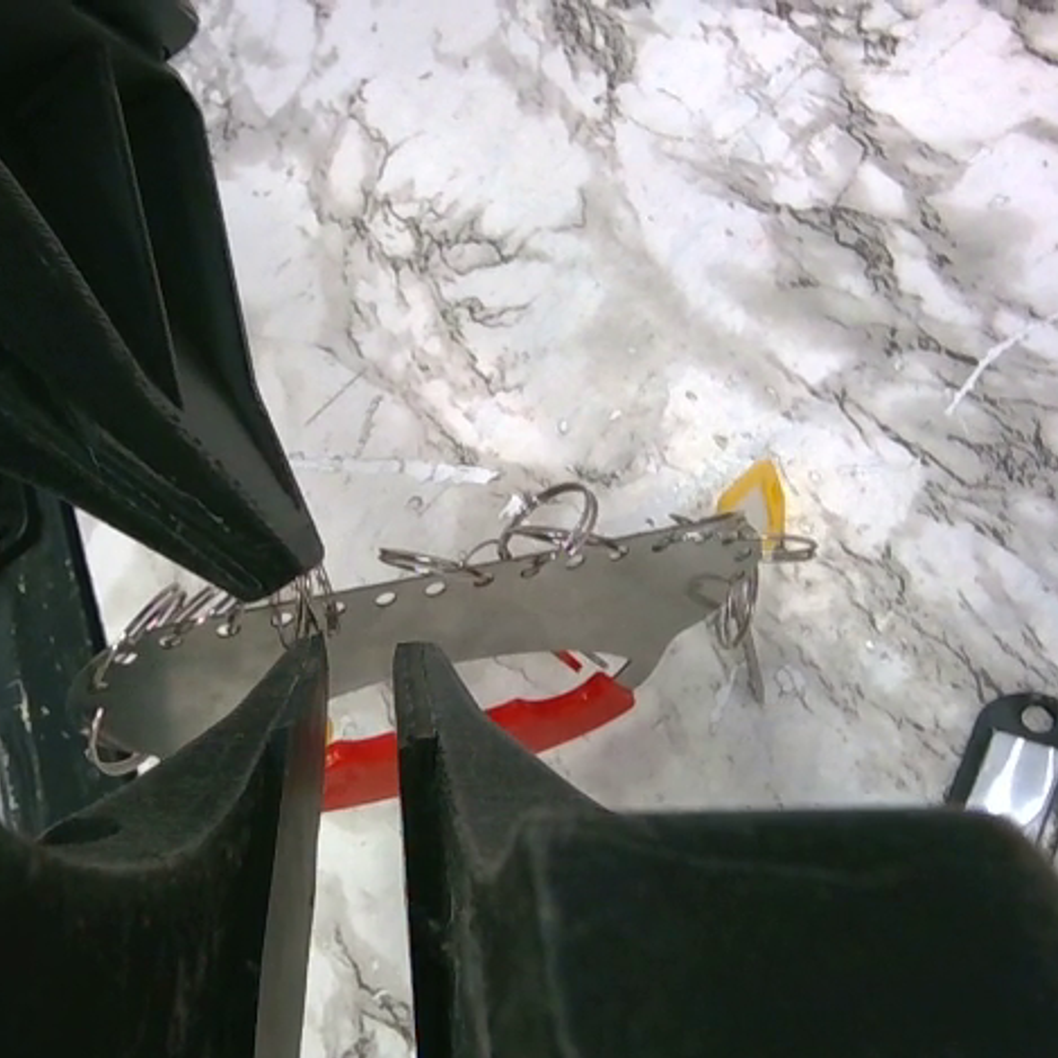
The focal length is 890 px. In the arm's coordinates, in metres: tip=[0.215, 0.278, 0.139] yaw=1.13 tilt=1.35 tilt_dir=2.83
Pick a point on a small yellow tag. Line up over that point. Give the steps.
Small yellow tag: at (754, 486)
Spot straight below the gripper: (594, 772)
Offset right in the picture ≈ 0.057 m
Offset up in the picture ≈ 0.074 m
Picture right, in the arm's axes = (cos(yaw), sin(yaw)) = (cos(1.13), sin(1.13)) = (0.427, 0.904)
Picture up, in the arm's axes = (-sin(yaw), cos(yaw)) = (-0.904, 0.427)
Move = offset right × picture right + offset up × picture up = 0.057 × (0.427, 0.904) + 0.074 × (-0.904, 0.427) = (-0.043, 0.083) m
Goal = tip + move = (0.215, 0.278) + (-0.043, 0.083) = (0.172, 0.361) m
Length of the move = √((-0.043)² + 0.083²) = 0.093 m
Lined up before moving (within 0.02 m)? 0.093 ≥ 0.02, so no
